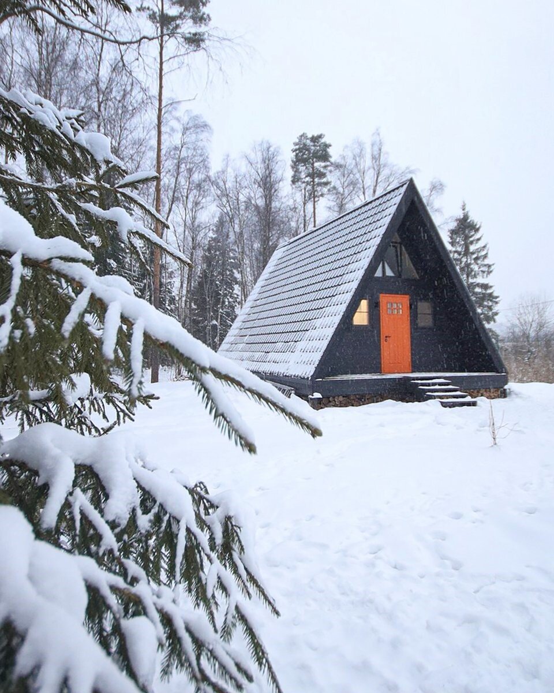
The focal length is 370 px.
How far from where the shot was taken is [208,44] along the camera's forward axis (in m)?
6.45

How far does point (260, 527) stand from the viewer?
313cm

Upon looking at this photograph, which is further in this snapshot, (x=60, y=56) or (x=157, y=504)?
(x=60, y=56)

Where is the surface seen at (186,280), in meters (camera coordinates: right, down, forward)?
(-5.91, -4.32, 24.36)

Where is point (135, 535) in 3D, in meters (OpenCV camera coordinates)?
(-0.38, 0.51, 1.00)

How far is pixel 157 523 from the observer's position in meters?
1.04

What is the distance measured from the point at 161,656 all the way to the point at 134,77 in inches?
198

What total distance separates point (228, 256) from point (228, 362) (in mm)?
26317

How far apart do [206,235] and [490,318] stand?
2042 centimetres

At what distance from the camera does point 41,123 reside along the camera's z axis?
1637 millimetres

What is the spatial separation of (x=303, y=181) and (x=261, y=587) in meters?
24.6

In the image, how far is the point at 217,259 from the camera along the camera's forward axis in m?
24.4

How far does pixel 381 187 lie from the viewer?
22.2m

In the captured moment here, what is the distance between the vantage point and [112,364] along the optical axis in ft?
2.60

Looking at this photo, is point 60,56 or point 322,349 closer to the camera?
point 322,349

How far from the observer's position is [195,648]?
88 centimetres

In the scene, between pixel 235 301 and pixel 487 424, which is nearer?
pixel 487 424

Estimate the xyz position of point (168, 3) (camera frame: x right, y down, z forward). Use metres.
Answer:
(-2.91, -9.17, 9.96)

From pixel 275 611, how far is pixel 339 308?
6.61 meters

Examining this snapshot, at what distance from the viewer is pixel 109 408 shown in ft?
23.3

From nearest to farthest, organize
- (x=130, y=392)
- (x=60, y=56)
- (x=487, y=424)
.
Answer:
(x=130, y=392)
(x=487, y=424)
(x=60, y=56)

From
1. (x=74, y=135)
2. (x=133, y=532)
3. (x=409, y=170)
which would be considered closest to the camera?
(x=133, y=532)

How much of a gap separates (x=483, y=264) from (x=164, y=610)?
31529 mm
